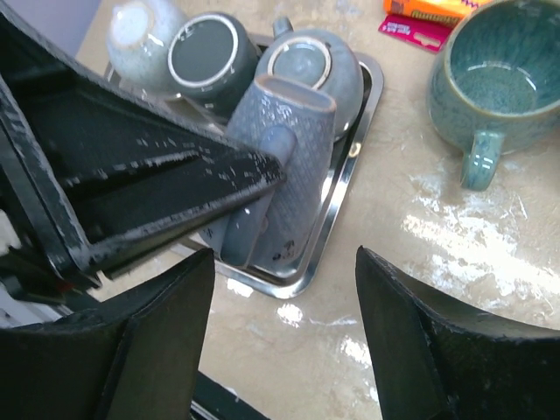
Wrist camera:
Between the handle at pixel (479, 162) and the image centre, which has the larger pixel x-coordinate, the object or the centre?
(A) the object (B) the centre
A
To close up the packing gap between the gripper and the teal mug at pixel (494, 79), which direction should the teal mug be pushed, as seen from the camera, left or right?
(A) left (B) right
A
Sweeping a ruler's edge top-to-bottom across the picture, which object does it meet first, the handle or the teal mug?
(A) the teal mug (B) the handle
A
